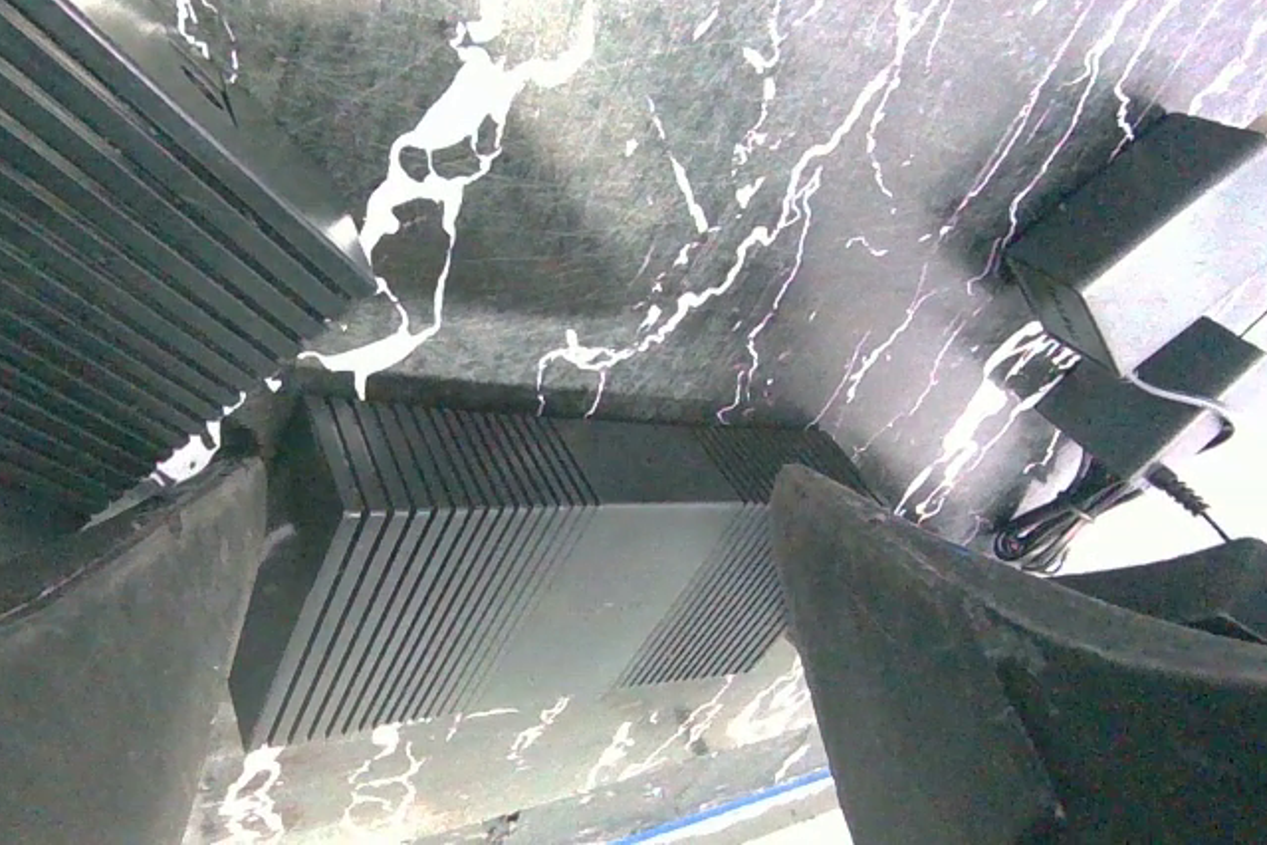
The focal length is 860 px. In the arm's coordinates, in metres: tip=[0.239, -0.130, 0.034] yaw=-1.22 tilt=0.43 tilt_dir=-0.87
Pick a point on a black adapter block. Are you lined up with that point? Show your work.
Black adapter block: pixel (1170, 229)
Going straight down, the gripper lands at: (512, 476)
Error right in the picture ≈ 0.153 m
Error up in the picture ≈ 0.015 m
Picture right, in the arm's axes = (cos(yaw), sin(yaw)) = (cos(-1.22), sin(-1.22)) = (0.344, -0.939)
Picture up, in the arm's axes = (-sin(yaw), cos(yaw)) = (0.939, 0.344)
Move = error right * picture right + error up * picture up = 0.153 * (0.344, -0.939) + 0.015 * (0.939, 0.344) = (0.067, -0.139) m
Goal = tip + move = (0.239, -0.130) + (0.067, -0.139) = (0.306, -0.269) m
Distance to move = sqrt(0.067^2 + (-0.139)^2) = 0.154 m
Lined up (within 0.02 m)? 0.154 >= 0.02, so no
